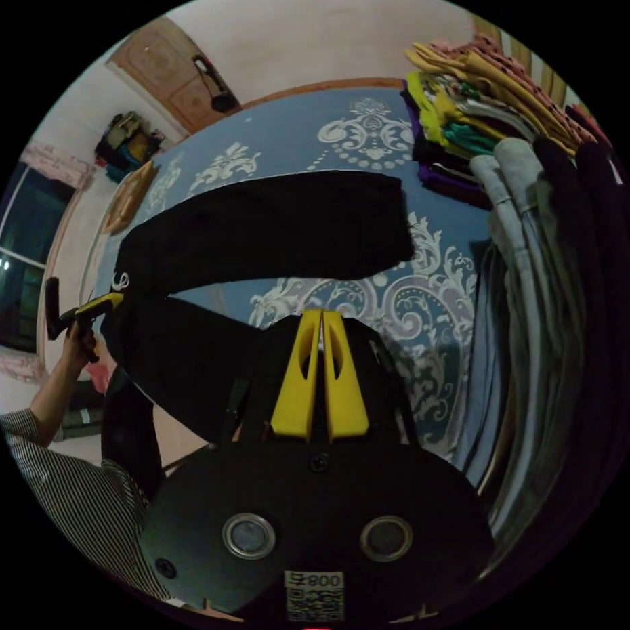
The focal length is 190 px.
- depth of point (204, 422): 29.6cm
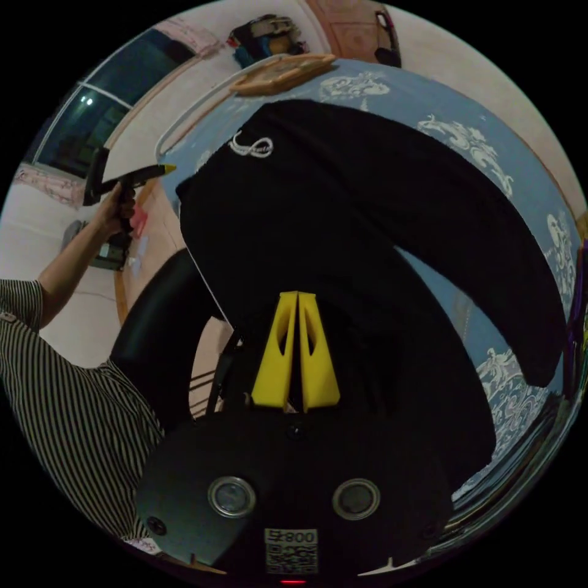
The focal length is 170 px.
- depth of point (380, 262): 22.9cm
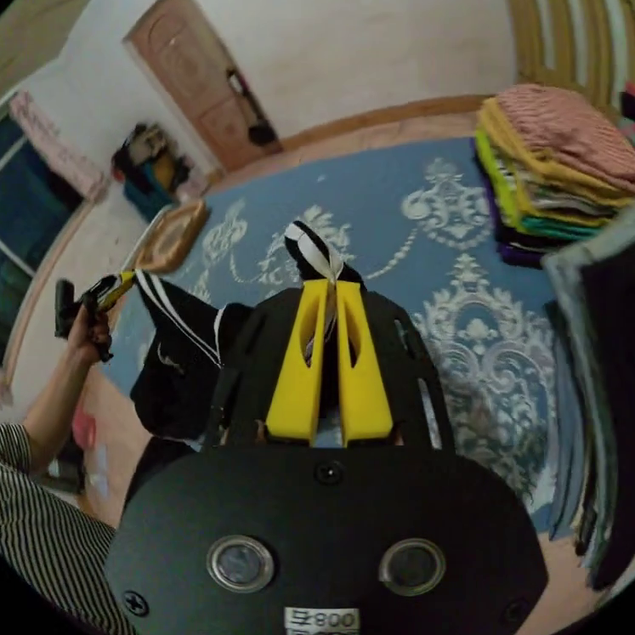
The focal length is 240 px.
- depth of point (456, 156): 57.1cm
